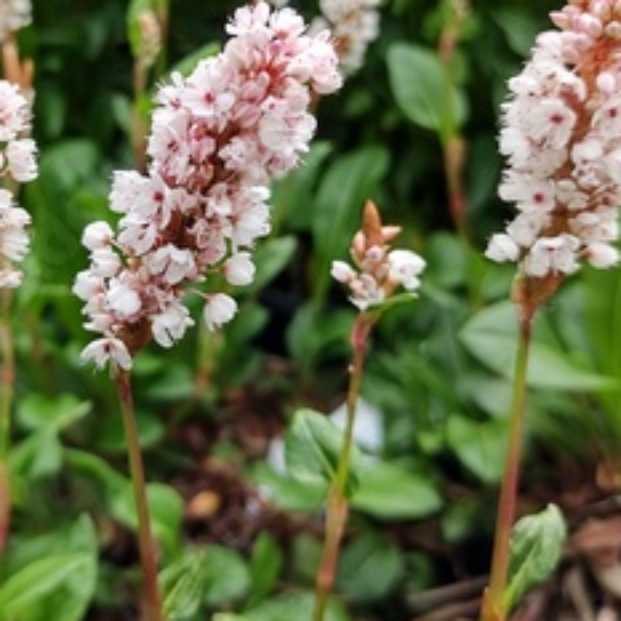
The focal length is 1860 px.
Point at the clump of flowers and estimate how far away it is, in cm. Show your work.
Pixel: (203, 185)
Opposite edges: (99, 366), (299, 17)
Size in the image = √((299 - 99)² + (366 - 17)²) = 402 px
Physical size ≈ 6.3 cm
Depth = focal length · physical size / size in the image = 1860 · 6.3 / 402 = 29.1 cm
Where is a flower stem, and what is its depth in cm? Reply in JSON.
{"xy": [1, 449], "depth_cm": 39.4}
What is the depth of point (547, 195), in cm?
30.2
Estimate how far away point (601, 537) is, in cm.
42.5
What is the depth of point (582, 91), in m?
0.29
